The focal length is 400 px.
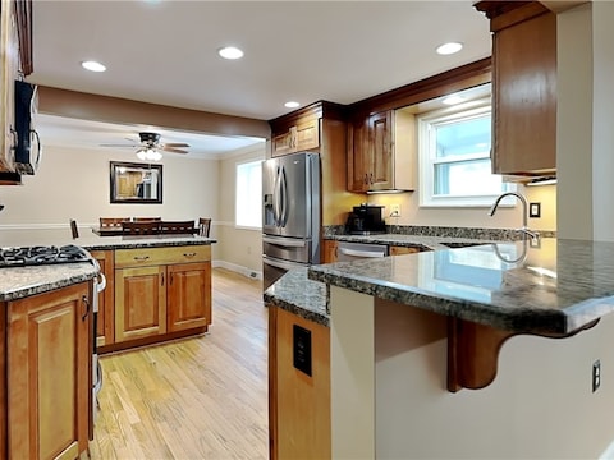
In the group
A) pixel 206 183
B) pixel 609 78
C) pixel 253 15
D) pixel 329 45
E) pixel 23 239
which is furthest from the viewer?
pixel 206 183

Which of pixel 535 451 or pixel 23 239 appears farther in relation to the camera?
pixel 23 239

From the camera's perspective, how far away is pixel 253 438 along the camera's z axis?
6.58 ft

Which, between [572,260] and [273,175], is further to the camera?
[273,175]

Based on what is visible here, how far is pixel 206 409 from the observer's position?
229cm

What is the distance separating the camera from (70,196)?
6502mm

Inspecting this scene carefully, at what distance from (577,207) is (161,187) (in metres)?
6.78

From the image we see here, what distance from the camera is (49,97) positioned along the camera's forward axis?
11.6 feet

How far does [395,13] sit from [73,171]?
6.08 metres

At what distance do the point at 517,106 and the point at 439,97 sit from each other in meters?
1.33

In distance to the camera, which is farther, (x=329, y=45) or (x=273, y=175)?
(x=273, y=175)

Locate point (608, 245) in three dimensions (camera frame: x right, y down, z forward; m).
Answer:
(1.05, 0.06, 1.46)

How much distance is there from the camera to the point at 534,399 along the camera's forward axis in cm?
132

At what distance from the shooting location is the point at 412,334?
87 centimetres

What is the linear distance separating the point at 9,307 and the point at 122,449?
96 centimetres

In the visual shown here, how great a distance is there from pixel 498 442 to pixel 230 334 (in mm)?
2811

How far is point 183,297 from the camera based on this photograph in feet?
11.1

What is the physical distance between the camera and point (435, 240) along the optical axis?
3.52 m

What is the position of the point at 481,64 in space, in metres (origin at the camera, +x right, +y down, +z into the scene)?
(1.32, -1.26, 3.12)

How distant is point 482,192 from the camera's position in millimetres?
3609

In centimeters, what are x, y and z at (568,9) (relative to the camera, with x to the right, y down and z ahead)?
(112, -95, 178)

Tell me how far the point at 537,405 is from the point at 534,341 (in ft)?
0.75

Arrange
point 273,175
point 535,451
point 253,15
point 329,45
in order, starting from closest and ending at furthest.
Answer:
1. point 535,451
2. point 253,15
3. point 329,45
4. point 273,175
